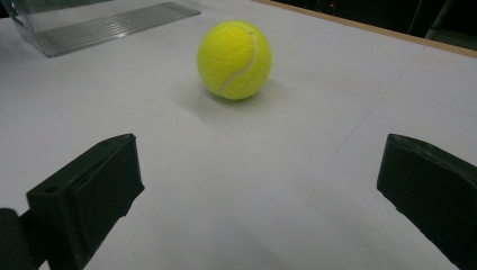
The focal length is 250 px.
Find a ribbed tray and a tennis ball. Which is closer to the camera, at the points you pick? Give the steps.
Ribbed tray: at (69, 38), depth ≈ 32.3 cm
Tennis ball: at (234, 53), depth ≈ 18.9 cm
Compare the depths: 18.9 < 32.3
Closer: tennis ball
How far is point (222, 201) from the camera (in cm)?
15.1
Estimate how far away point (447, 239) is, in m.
0.068
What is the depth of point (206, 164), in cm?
17.2
